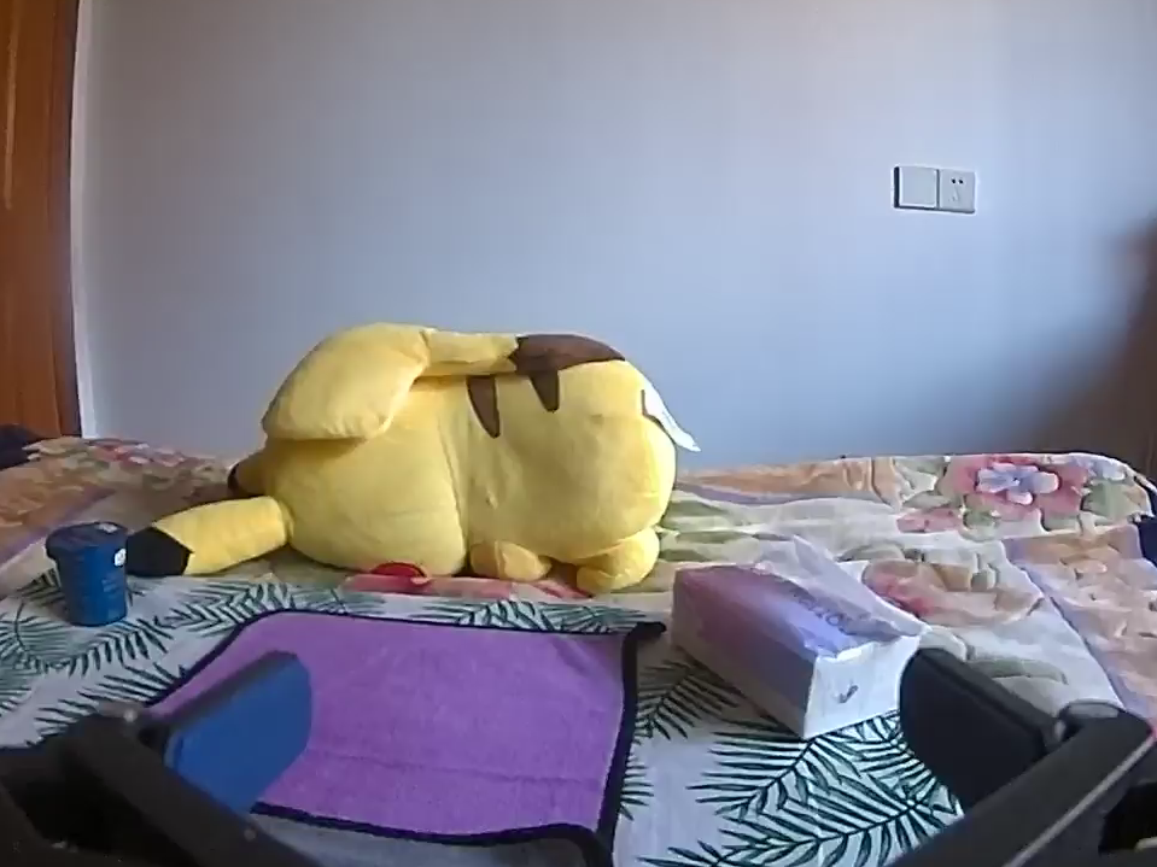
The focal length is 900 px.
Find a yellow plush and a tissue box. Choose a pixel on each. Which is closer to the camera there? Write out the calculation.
Yellow plush: at (440, 453), depth ≈ 78.4 cm
Tissue box: at (817, 649), depth ≈ 48.7 cm
Comparison: 48.7 < 78.4
Answer: tissue box
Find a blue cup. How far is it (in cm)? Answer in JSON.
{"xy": [86, 551], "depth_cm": 57.7}
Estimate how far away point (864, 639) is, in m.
0.500
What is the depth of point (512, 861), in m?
0.357
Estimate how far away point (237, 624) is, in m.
0.621
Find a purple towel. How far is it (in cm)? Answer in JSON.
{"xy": [440, 731], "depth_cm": 48.7}
